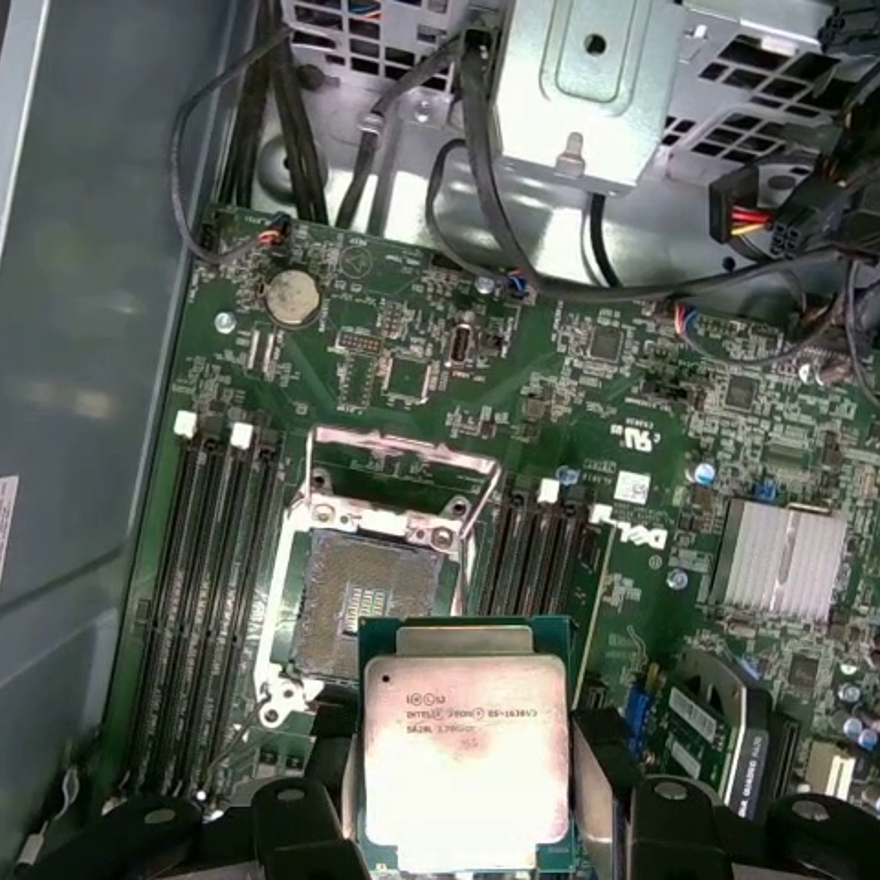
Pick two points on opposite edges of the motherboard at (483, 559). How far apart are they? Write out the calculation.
True size: about 29.9 cm
Edges: (148, 499), (877, 630)
Size in pixels = sqrt((877 - 148)^2 + (630 - 499)^2) = 741 px
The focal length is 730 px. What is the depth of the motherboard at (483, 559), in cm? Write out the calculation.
Depth = focal length * true size / size in pixels = 730 * 29.9 / 741 = 29.5 cm
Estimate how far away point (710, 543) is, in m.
0.293
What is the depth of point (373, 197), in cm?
29.3
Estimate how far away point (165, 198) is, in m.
0.235
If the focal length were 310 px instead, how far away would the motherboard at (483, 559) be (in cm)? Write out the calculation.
Depth = focal length * true size / size in pixels = 310 * 29.9 / 741 = 12.5 cm
